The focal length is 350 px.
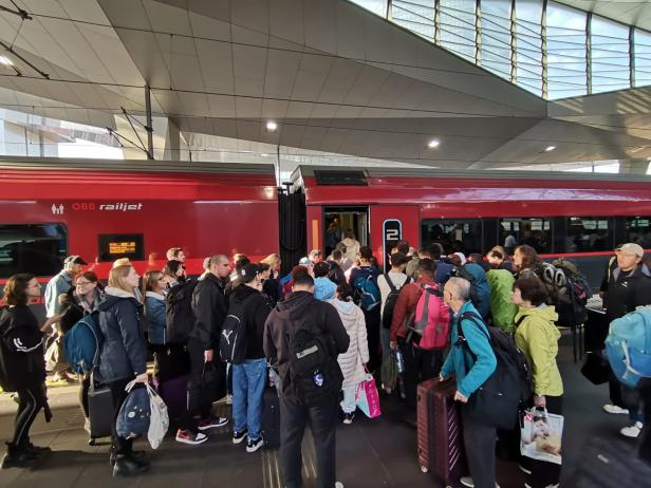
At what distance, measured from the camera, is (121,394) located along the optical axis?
286 cm

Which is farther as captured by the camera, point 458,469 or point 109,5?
point 109,5

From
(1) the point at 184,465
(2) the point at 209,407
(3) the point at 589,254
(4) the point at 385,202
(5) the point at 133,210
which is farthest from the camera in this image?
(3) the point at 589,254

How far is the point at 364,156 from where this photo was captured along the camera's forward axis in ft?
65.0

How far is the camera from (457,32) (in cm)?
1444

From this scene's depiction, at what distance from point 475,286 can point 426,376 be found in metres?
1.11

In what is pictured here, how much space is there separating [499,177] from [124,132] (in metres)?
13.7

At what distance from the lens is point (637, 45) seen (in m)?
18.5

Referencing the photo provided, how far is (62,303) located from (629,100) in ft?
69.9

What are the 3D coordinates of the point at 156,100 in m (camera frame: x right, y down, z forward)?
(-5.69, -4.84, 11.66)

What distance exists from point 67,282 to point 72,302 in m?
1.46

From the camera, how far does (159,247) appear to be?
5.90m

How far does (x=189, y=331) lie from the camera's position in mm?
3291

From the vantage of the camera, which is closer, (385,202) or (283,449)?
(283,449)

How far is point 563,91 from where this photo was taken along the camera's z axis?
15.9m

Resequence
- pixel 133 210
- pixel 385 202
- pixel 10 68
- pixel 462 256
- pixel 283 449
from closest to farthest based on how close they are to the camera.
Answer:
pixel 283 449 → pixel 462 256 → pixel 133 210 → pixel 385 202 → pixel 10 68

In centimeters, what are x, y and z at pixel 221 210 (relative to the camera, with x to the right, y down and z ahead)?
(-186, -60, 618)

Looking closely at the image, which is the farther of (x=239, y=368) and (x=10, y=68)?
(x=10, y=68)

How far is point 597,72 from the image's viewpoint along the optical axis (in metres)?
17.3

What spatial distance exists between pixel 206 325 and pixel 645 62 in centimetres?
2574

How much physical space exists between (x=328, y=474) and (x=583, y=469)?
216 centimetres

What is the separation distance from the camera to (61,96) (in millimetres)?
11578

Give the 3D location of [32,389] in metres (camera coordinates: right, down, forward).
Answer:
(-2.55, 1.26, 3.00)
